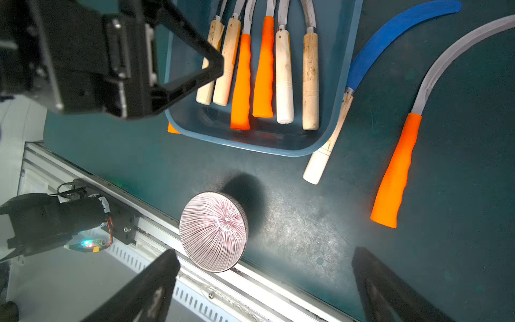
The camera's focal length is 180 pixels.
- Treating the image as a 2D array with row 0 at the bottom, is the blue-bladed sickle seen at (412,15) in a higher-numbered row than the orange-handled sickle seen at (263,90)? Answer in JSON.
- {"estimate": "yes"}
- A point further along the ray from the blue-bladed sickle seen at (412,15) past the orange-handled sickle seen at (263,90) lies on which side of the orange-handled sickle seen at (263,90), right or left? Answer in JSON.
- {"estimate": "left"}
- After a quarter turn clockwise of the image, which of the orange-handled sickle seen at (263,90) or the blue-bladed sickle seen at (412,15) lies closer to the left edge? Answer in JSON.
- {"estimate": "the orange-handled sickle"}
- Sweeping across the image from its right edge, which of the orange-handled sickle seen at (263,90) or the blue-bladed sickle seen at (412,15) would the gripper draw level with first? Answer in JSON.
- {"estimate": "the blue-bladed sickle"}
